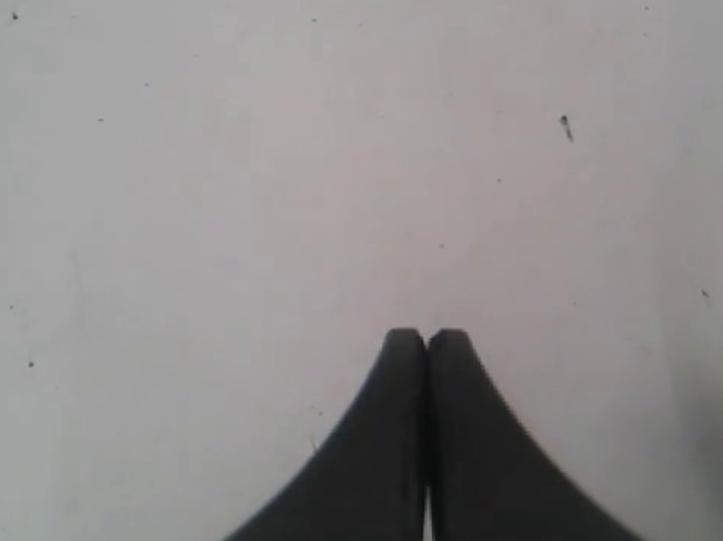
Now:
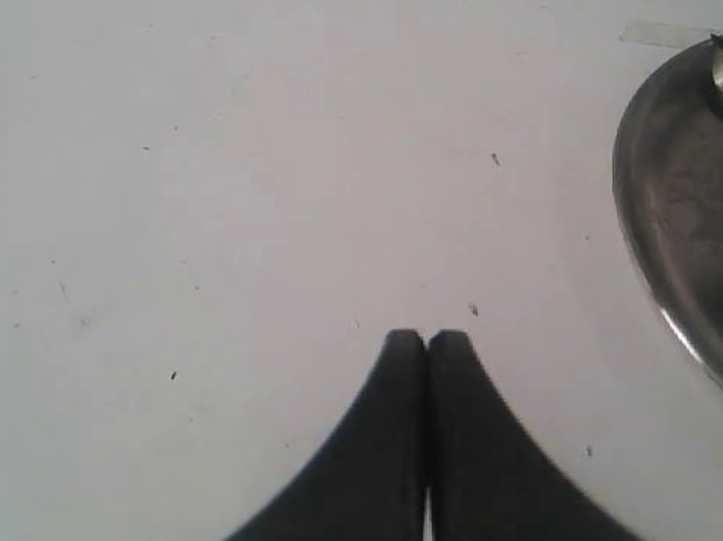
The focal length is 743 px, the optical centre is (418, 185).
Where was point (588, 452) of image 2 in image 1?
out of view
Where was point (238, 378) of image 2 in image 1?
out of view
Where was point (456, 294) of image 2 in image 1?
hidden
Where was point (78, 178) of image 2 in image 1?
out of view
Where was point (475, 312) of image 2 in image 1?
hidden
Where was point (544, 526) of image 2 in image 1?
on the gripper
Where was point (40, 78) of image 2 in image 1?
out of view
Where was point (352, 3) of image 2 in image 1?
out of view
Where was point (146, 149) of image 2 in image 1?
out of view
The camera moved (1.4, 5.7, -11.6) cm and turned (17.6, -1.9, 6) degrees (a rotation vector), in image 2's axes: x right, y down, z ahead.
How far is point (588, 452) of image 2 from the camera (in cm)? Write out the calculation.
Same point in image 1: out of view, so can't triangulate
Estimated depth ≈ 22.6 cm
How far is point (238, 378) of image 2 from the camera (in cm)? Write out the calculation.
Same point in image 1: out of view, so can't triangulate
Estimated depth ≈ 23.4 cm
